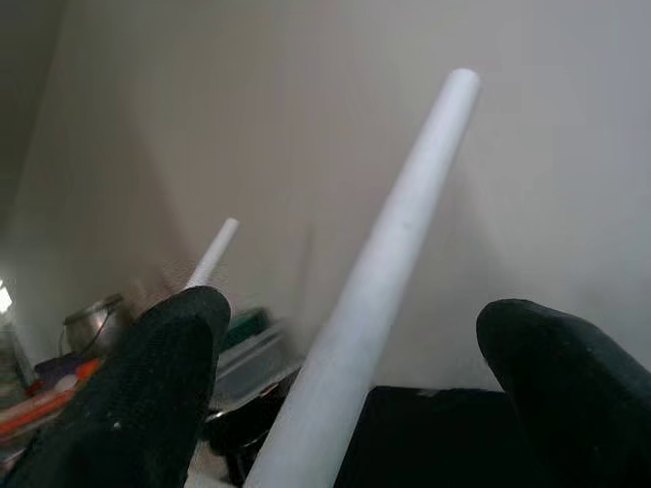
dist the point at 189,313 to the point at 511,392?
1: 7 centimeters
2: 15 centimeters
3: 1 centimeter
4: 3 centimeters
1

dist the point at 524,305 to the point at 171,371?
1: 8 centimeters
2: 12 centimeters
1

dist the point at 138,368 to the point at 212,339? No need to be exact.
2 centimeters

Is the camera closer to the point at 499,356 than to the point at 138,368?
1: No
2: Yes
1

i need the depth for the point at 511,392
1: 5 centimeters
2: 9 centimeters
2

Depth to the point at 189,313, please.
1: 4 centimeters
2: 6 centimeters
3: 8 centimeters
3

What distance separates the point at 212,339 from the camera?
1: 17 centimeters
2: 8 centimeters
2

Depth of the point at 171,371 from the viewer?
1: 5 centimeters
2: 7 centimeters
3: 3 centimeters
4: 2 centimeters
2

